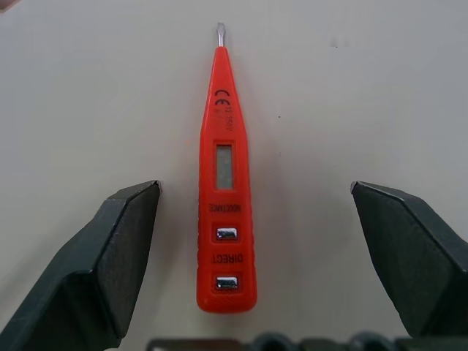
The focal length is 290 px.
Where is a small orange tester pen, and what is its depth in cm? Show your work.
Position in the image: (224, 197)
Opposite edges: (199, 168), (248, 168)
Apparent size = 248 - 199 = 49 px
Real size ~ 1.7 cm
Depth = focal length * real size / apparent size = 290 * 1.7 / 49 = 10.1 cm
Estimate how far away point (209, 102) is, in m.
0.11
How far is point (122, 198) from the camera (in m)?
0.08
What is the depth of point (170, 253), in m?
0.10
